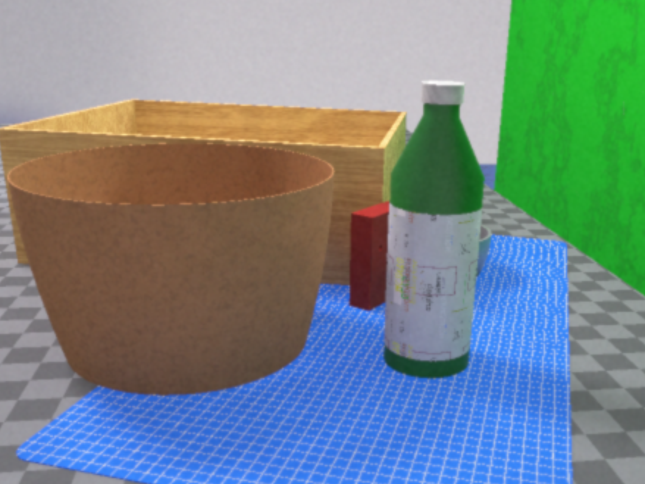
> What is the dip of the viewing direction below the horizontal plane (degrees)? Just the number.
17
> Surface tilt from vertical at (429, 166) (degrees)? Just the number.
27
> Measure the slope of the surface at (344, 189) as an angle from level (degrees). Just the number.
90
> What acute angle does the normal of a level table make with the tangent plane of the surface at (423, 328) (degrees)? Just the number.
0
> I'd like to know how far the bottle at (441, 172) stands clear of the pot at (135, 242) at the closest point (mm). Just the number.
45
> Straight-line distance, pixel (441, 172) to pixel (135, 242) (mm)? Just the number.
206
